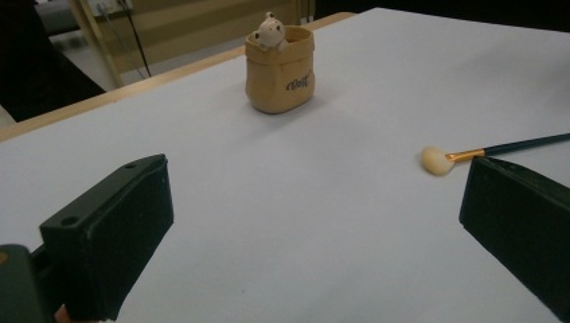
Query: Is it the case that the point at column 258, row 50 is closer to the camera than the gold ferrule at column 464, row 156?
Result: Nope
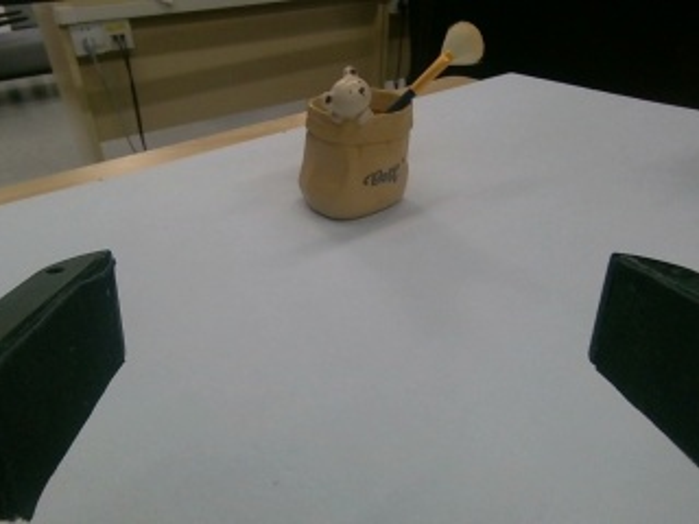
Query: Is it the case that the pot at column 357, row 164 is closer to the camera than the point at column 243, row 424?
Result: Nope
